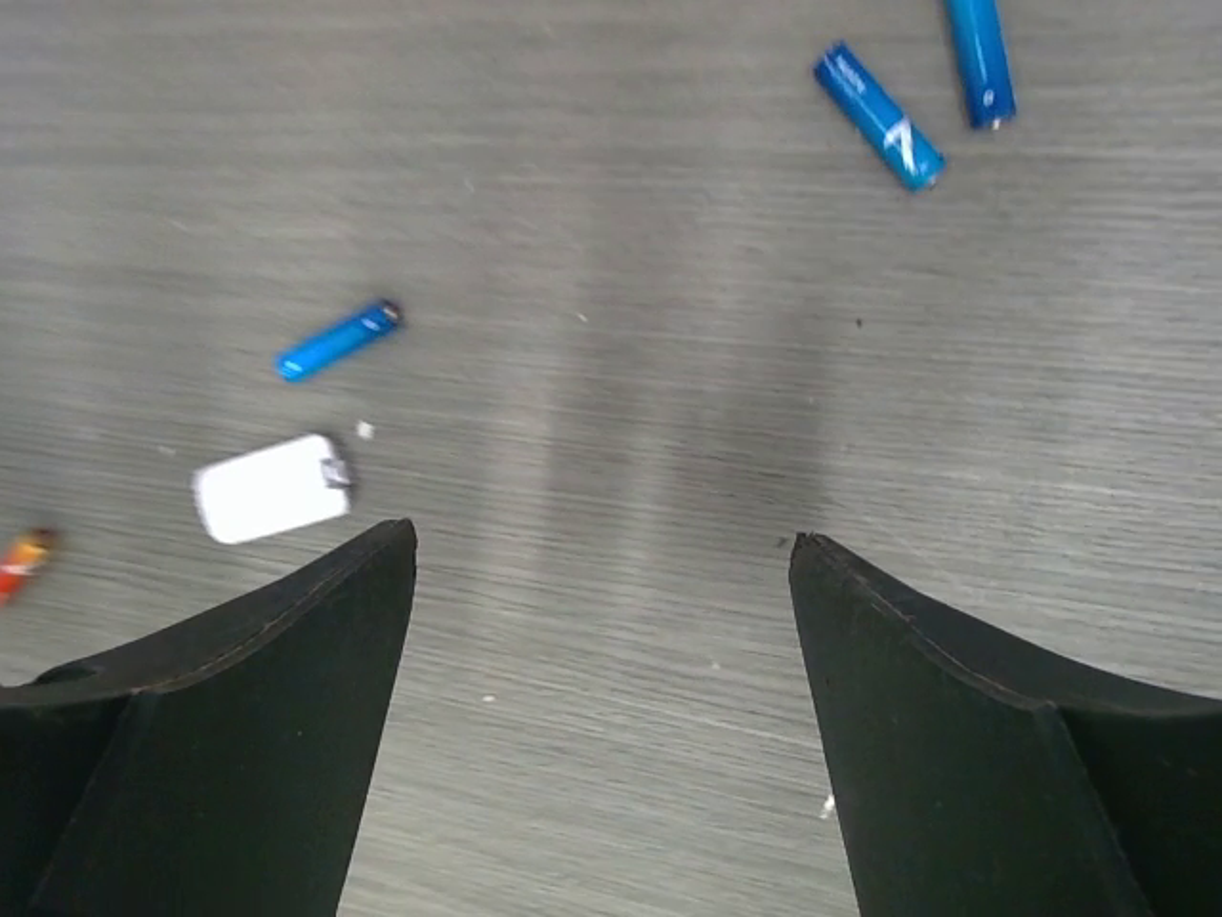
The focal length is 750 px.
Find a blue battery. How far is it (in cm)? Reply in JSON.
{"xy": [863, 100], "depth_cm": 18.7}
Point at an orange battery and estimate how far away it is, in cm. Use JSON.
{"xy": [31, 549], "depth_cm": 27.0}
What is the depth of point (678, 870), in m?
0.236
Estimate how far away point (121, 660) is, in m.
0.081
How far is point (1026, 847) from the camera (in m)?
0.068
